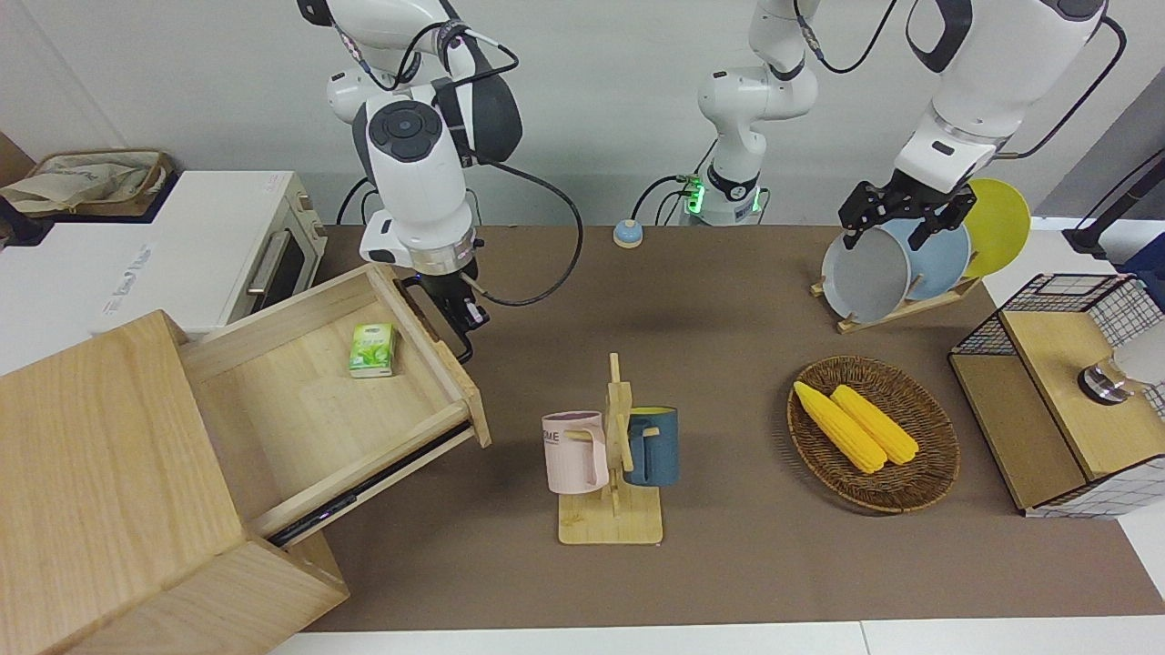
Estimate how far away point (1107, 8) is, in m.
0.558
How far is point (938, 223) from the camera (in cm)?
72.2
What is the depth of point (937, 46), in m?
0.572
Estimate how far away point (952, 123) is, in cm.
57.8
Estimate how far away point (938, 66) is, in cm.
58.4
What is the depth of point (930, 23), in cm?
58.0
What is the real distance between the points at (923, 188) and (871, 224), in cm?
8.3
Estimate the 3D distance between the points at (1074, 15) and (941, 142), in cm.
13.7
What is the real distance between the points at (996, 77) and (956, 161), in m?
0.081
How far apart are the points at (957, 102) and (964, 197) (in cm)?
16.6
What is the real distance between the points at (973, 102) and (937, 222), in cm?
20.1
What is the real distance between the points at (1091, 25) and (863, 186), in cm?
24.5
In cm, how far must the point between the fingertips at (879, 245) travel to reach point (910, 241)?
4.3
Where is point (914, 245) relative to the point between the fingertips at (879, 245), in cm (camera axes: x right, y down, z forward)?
4.4, 0.1, -0.7
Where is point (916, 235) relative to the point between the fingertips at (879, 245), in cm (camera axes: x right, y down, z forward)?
4.3, -1.2, -1.3
